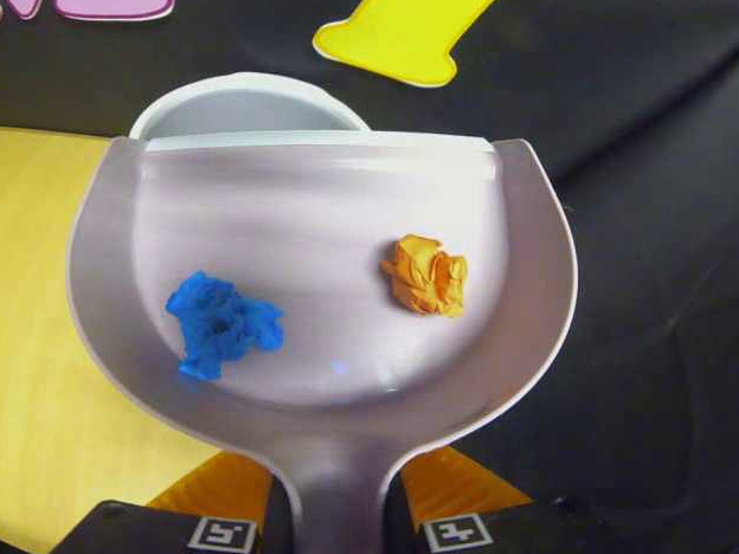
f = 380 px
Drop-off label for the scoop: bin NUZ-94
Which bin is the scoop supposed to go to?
The scoop should go to bin NUZ-94.
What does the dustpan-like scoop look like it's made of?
It looks like it's made of smooth, pale plastic.
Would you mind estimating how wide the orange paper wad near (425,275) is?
3.8cm
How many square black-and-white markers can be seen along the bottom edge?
Two markers
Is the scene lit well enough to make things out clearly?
Yes, it's brightly lit
